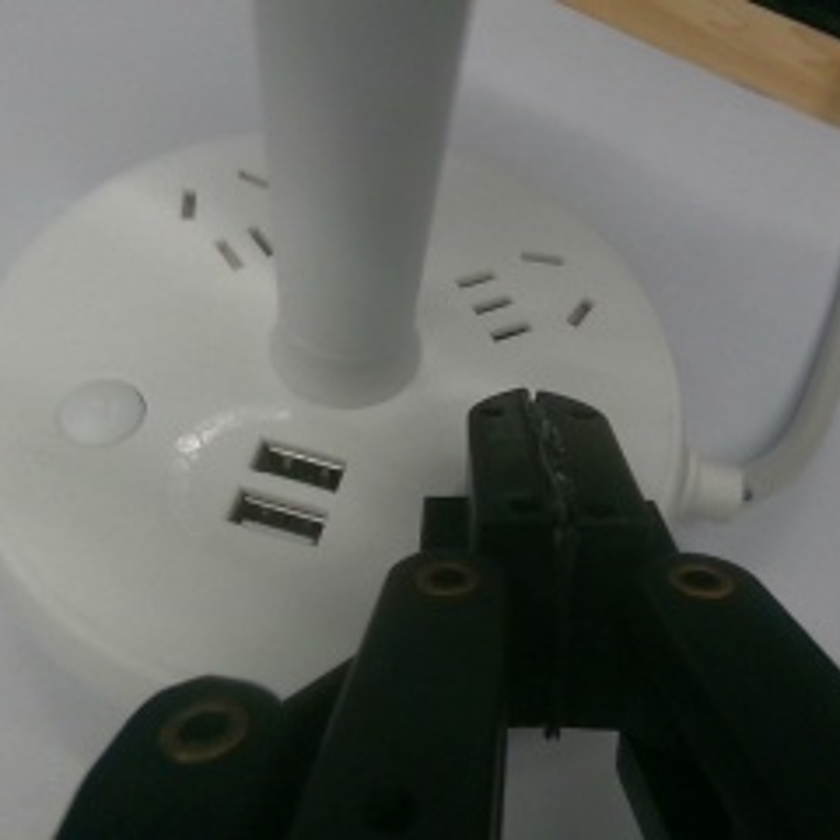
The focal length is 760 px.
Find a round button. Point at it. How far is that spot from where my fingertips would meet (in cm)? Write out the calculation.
Where the fingertips would meet: at (514, 463), depth ≈ 11.2 cm
Round button: at (99, 414), depth ≈ 11.3 cm
Forward = object depth - fingertip depth = 11.3 - 11.2 = 0.1 cm
Right of the fingertips ≈ -6.2 cm
Down from the fingertips ≈ -0.7 cm
Total distance = √(forward² + right² + down²) = √(0.1² + (-6.2)² + (-0.7)²) = 6.2 cm
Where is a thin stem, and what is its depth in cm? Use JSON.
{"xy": [351, 194], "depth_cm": 8.9}
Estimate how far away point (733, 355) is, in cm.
17.9
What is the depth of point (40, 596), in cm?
9.9
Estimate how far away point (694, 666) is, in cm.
6.1
